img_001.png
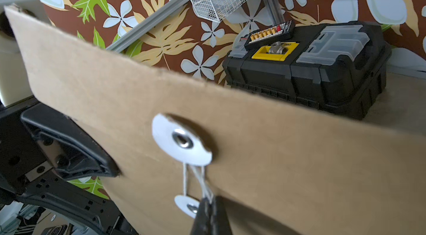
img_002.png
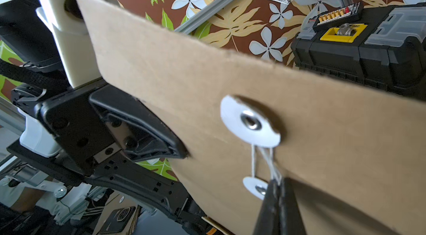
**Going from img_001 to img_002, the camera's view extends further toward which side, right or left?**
left

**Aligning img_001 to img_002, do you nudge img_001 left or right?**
right

